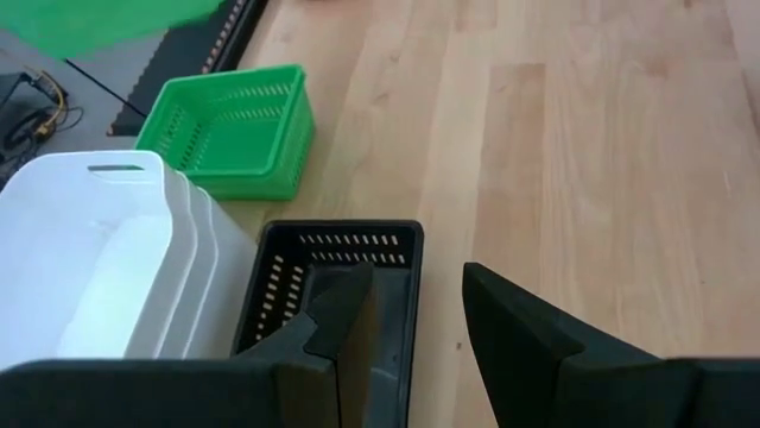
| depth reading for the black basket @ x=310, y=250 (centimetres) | 30 |
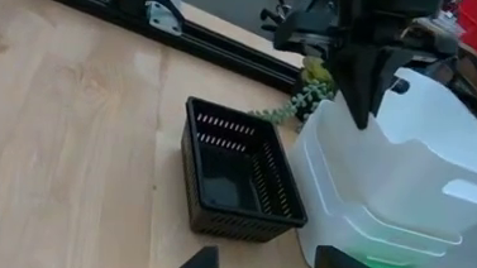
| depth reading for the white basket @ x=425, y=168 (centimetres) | 34 |
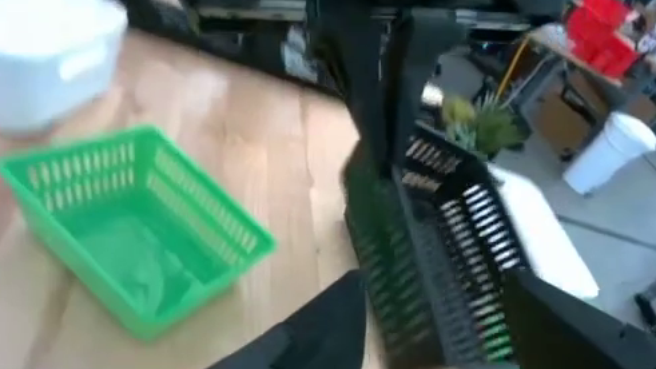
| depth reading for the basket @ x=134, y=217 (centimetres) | 35 |
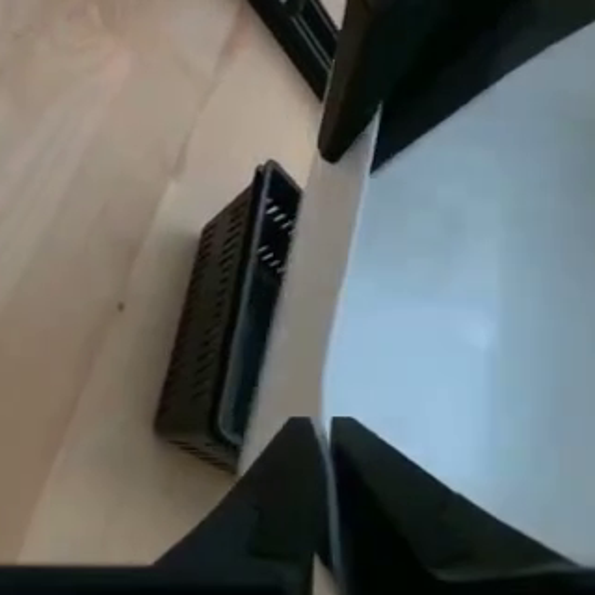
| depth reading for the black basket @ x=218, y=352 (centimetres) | 25 |
